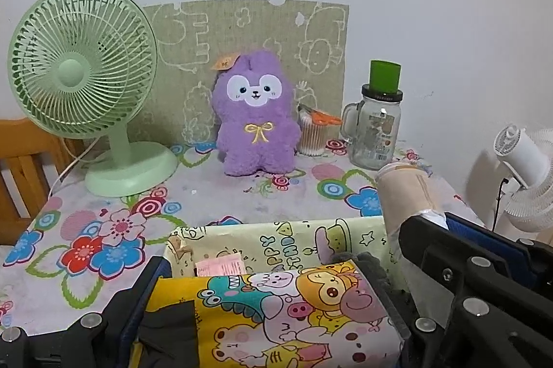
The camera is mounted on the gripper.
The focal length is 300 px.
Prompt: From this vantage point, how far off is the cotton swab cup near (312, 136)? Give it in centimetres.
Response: Approx. 53.2 centimetres.

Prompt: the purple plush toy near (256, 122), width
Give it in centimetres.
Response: Approx. 13.7 centimetres.

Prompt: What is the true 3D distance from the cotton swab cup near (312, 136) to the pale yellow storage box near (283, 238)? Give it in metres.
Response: Approx. 0.335 metres.

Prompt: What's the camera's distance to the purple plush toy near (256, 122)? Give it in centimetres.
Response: Approx. 46.4 centimetres.

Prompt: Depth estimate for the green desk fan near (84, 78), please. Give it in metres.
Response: Approx. 0.304 metres.

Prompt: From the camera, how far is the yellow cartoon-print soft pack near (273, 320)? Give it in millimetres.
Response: Approx. 82 millimetres.

